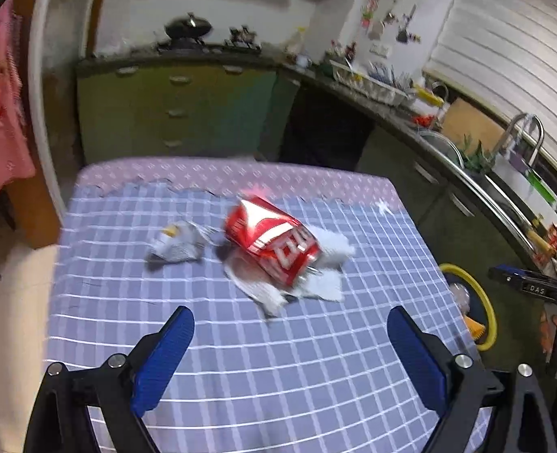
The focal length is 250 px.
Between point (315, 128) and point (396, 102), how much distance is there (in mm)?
560

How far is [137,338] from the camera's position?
0.676 ft

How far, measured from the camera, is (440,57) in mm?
1041

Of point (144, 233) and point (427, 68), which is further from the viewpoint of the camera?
point (427, 68)

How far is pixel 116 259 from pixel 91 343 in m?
0.11

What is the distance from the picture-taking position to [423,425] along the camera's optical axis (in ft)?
0.61

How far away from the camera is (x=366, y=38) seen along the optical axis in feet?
4.51

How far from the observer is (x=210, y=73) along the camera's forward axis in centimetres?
127.0

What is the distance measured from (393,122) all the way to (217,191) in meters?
0.82

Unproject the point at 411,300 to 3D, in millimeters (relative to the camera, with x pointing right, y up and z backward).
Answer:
(204, -111, -332)

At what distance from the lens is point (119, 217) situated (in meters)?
0.31

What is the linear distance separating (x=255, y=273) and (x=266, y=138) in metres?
1.61

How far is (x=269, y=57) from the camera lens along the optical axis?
148.8cm

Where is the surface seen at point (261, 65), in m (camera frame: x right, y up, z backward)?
(-0.118, 1.043, -1.364)

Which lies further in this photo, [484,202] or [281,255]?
[484,202]

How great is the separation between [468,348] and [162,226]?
511 millimetres

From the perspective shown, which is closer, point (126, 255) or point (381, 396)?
point (381, 396)

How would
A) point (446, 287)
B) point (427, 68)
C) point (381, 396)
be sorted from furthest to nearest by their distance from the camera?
point (427, 68) → point (446, 287) → point (381, 396)

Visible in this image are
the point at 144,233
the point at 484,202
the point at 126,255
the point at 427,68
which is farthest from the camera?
the point at 427,68

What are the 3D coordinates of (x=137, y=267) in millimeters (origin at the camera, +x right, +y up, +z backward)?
(-170, -47, -264)

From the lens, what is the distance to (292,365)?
22.9 centimetres

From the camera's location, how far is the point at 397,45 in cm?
120.6

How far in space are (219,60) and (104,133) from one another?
822 mm
